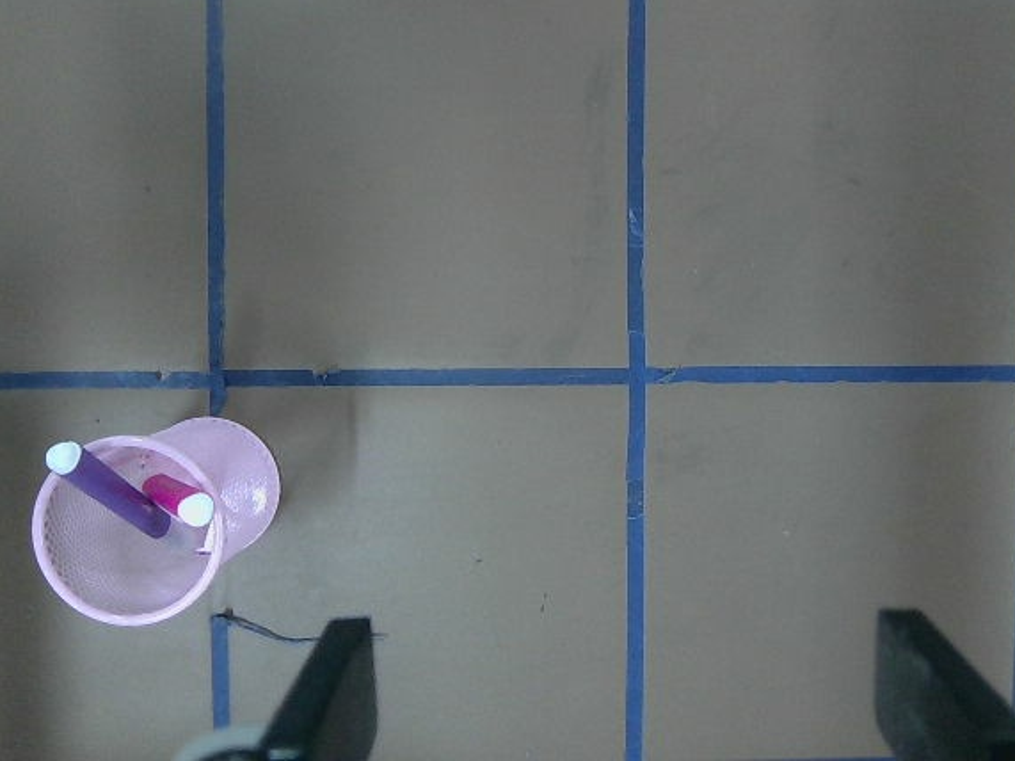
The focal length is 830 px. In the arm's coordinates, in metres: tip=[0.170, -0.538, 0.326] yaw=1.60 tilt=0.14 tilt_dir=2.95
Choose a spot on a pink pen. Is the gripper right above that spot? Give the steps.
Pink pen: at (185, 502)
Going straight down, the gripper lands at: (564, 445)
Offset right in the picture ≈ -0.179 m
Offset up in the picture ≈ -0.011 m
Picture right, in the arm's axes = (cos(yaw), sin(yaw)) = (cos(1.60), sin(1.60)) = (-0.029, 1.000)
Picture up, in the arm's axes = (-sin(yaw), cos(yaw)) = (-1.000, -0.029)
Move = offset right · picture right + offset up · picture up = -0.179 · (-0.029, 1.000) + (-0.011) · (-1.000, -0.029) = (0.016, -0.179) m
Goal = tip + move = (0.170, -0.538) + (0.016, -0.179) = (0.186, -0.717) m
Distance to move = √(0.016² + (-0.179)²) = 0.180 m
Lined up (within 0.02 m)? 0.180 ≥ 0.02, so no
